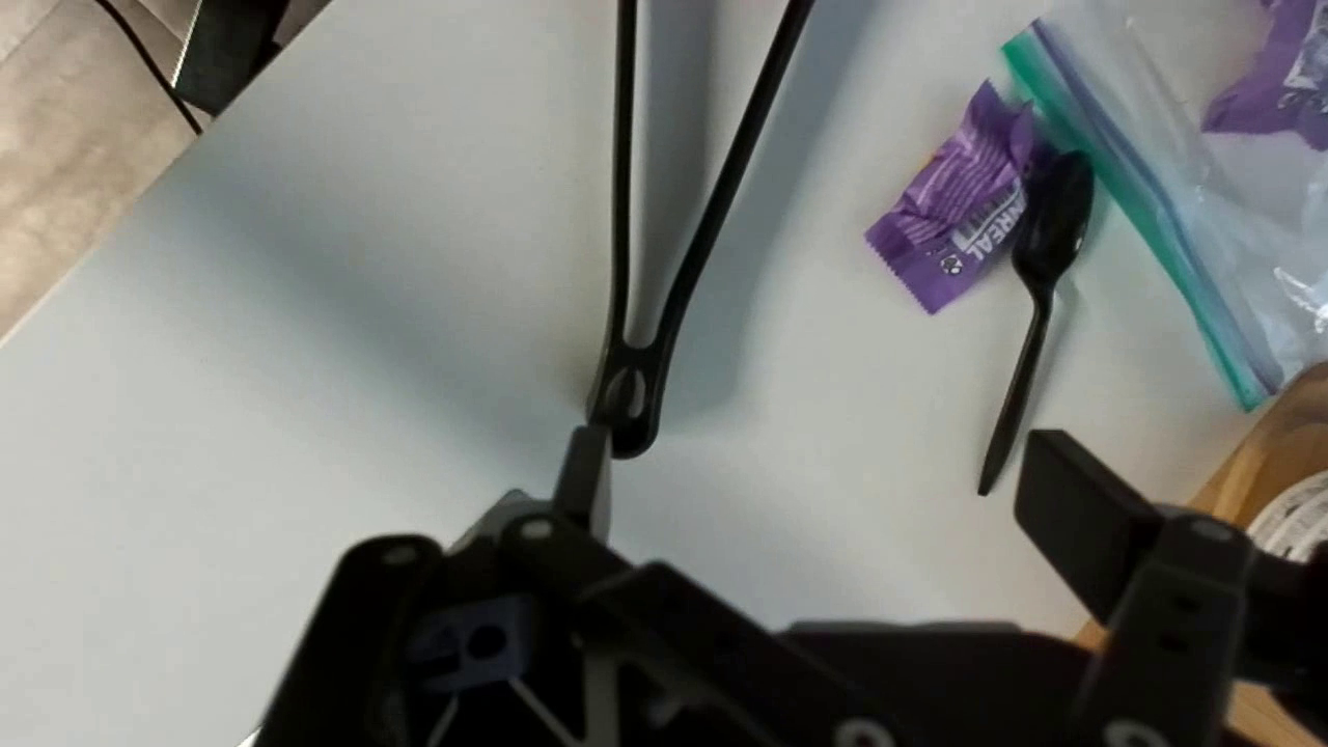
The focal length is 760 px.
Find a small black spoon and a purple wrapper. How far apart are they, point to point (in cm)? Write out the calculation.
Small black spoon: pixel (1049, 224), depth: about 27.4 cm
Purple wrapper: pixel (960, 208), depth: about 26.7 cm
Offset in the image plane: about 3.5 cm
Depth offset = 27.4 - 26.7 = 0.7 cm
Total distance = sqrt(offset in the image plane^2 + depth offset^2) = sqrt(3.5^2 + 0.7^2) = 3.6 cm
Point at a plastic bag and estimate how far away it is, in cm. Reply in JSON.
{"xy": [1162, 208], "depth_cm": 28.1}
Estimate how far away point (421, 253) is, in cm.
25.8
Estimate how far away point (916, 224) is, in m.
0.268
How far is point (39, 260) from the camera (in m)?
1.022
